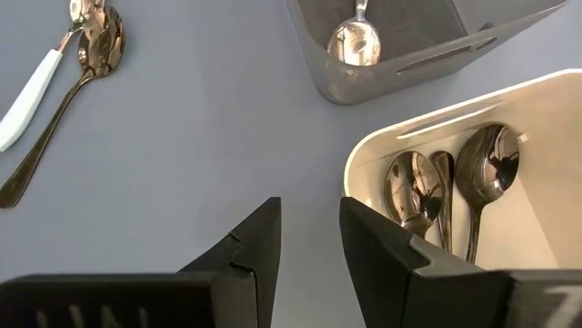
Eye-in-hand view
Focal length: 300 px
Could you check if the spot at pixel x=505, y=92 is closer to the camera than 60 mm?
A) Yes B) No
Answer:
B
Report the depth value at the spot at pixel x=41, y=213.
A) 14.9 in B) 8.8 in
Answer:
B
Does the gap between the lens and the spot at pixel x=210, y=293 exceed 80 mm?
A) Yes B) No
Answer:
B
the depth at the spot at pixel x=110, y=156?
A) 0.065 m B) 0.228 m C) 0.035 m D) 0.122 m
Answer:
B
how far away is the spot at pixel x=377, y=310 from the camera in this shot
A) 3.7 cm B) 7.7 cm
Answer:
B
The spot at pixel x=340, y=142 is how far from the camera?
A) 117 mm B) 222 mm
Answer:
B
